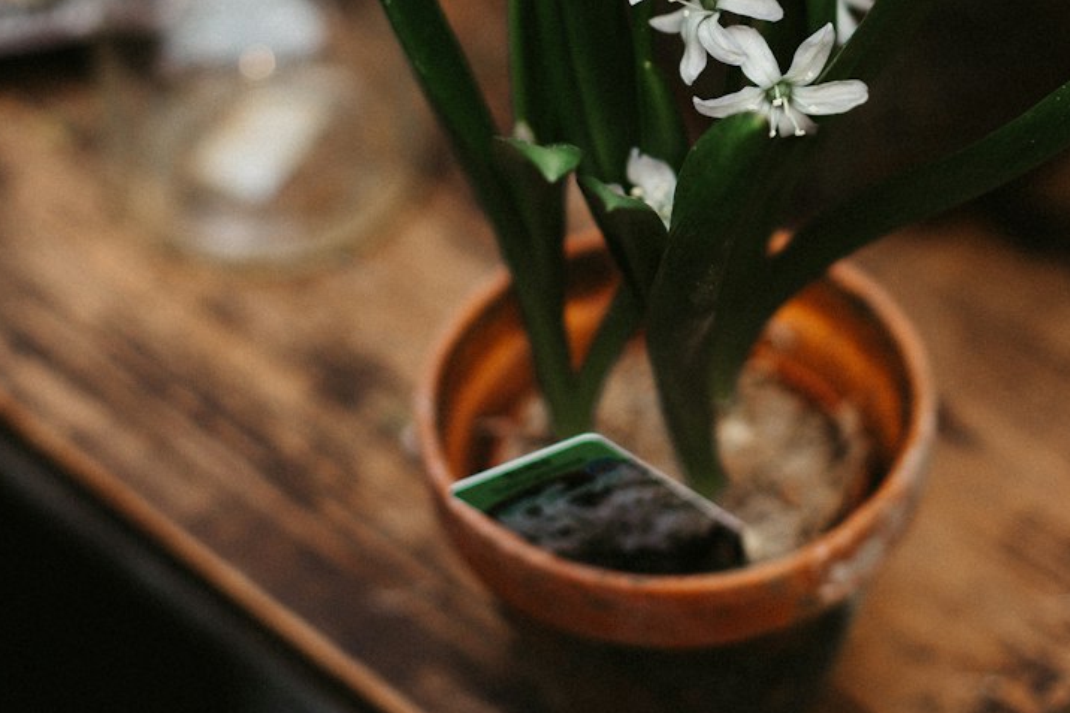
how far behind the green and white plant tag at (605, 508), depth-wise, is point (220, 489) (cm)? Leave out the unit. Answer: 13.4
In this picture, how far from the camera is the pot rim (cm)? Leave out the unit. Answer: 64.7
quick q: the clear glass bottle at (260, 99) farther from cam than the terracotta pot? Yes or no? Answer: Yes.
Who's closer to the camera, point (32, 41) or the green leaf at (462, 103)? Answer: green leaf at (462, 103)
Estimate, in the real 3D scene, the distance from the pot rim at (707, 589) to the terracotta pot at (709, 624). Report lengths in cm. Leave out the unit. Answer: 1.0
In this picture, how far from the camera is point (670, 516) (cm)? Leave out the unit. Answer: 65.5
